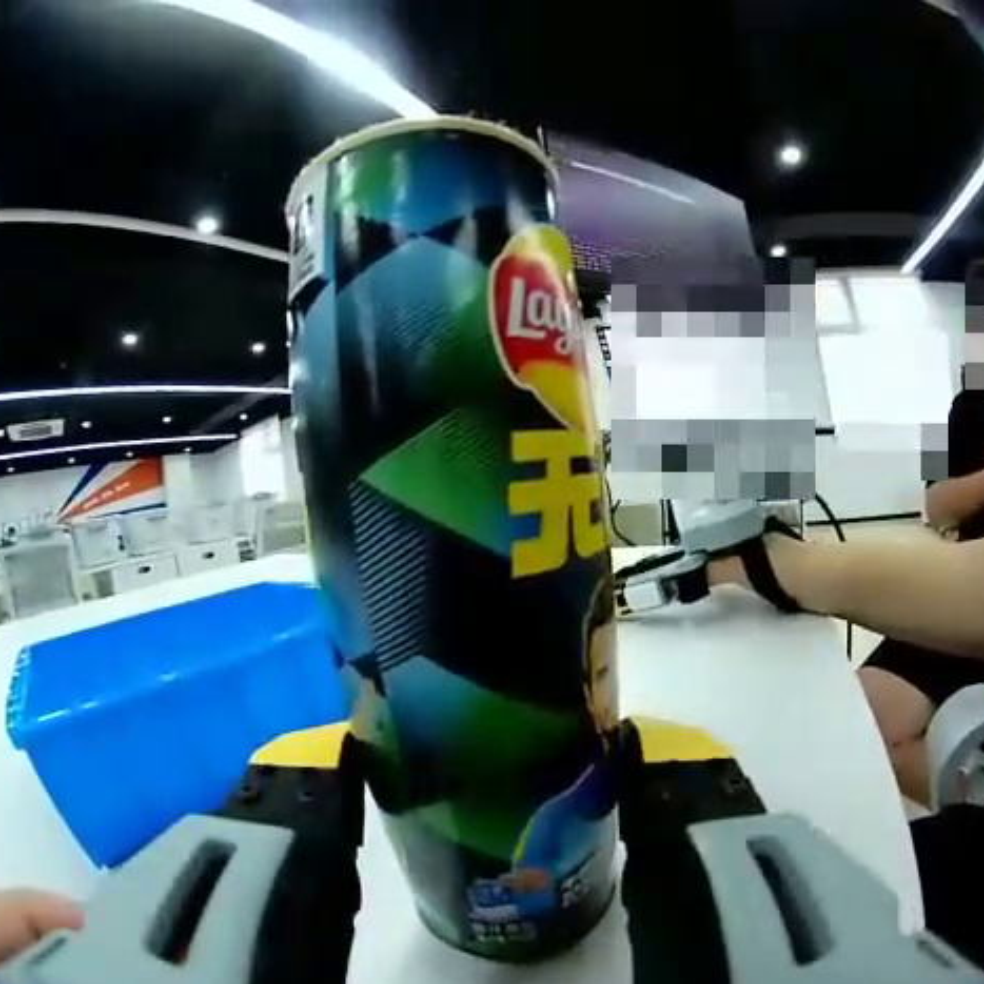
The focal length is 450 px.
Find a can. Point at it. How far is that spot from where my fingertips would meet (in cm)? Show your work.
Where the fingertips would meet: at (483, 685), depth ≈ 12.4 cm
Can: at (445, 430), depth ≈ 6.5 cm
Forward = object depth - fingertip depth = 6.5 - 12.4 = -5.9 cm
Right of the fingertips ≈ -0.4 cm
Down from the fingertips ≈ -6.3 cm
Distance = √(forward² + right² + down²) = √((-5.9)² + (-0.4)² + (-6.3)²) = 8.6 cm
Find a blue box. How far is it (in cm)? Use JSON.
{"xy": [142, 715], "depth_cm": 12.3}
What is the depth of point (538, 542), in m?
0.069
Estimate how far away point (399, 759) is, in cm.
7.2
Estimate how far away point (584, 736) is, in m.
0.075
